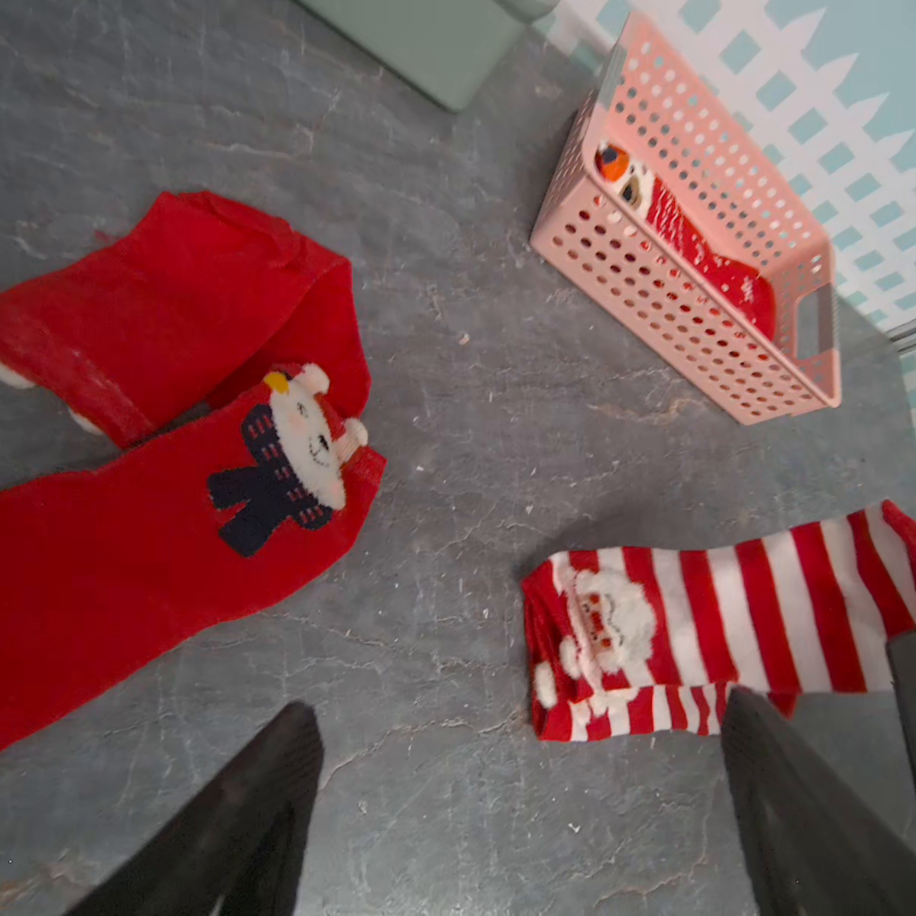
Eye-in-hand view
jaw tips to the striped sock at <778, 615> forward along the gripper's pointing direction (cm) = 14.0
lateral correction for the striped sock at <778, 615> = right
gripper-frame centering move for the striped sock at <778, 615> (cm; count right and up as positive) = 13.7, -10.9
